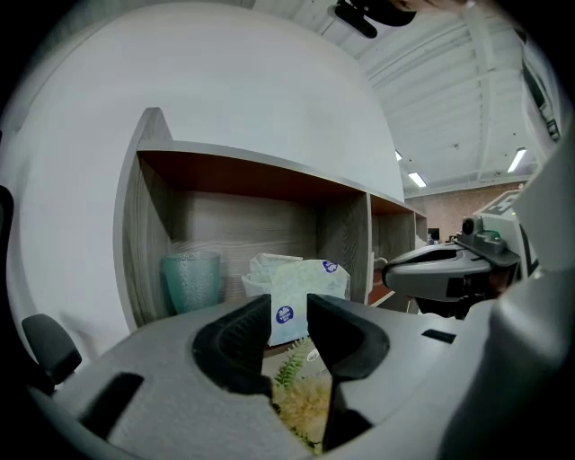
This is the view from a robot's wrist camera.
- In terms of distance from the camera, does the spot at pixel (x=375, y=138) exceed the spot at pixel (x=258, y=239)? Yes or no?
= Yes.
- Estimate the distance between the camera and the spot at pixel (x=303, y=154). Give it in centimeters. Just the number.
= 30.3
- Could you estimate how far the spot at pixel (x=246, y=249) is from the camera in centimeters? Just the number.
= 24.5
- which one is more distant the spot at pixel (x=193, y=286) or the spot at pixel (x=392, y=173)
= spot at pixel (x=392, y=173)
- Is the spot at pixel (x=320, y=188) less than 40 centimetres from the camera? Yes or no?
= Yes.
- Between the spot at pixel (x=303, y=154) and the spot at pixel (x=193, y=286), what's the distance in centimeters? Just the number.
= 33.5
